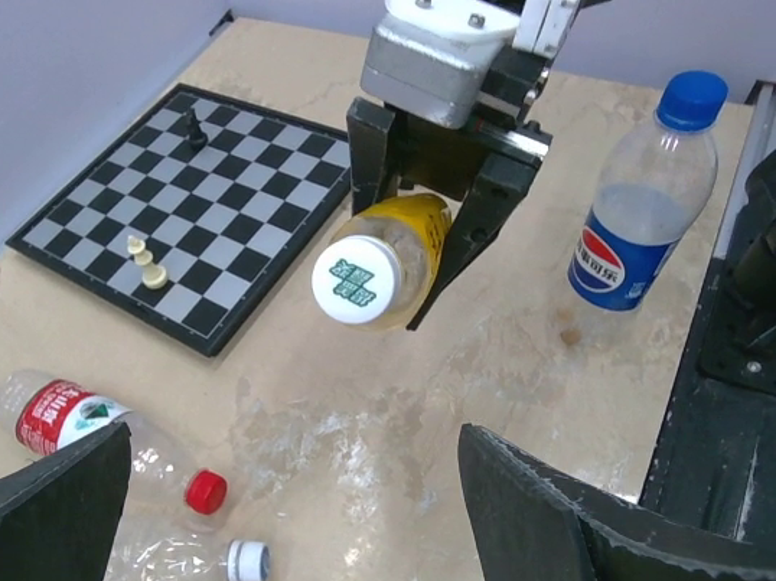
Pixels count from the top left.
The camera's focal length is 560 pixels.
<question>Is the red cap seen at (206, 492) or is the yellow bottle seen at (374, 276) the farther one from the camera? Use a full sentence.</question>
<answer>For the red cap seen at (206, 492) versus the yellow bottle seen at (374, 276), the deeper object is the red cap.</answer>
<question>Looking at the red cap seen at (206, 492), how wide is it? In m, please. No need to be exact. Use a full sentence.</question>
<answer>The width across the red cap seen at (206, 492) works out to 0.03 metres.</answer>
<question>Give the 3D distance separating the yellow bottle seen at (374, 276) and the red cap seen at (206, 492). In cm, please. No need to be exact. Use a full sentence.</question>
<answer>The yellow bottle seen at (374, 276) and the red cap seen at (206, 492) are 29 centimetres apart.</answer>
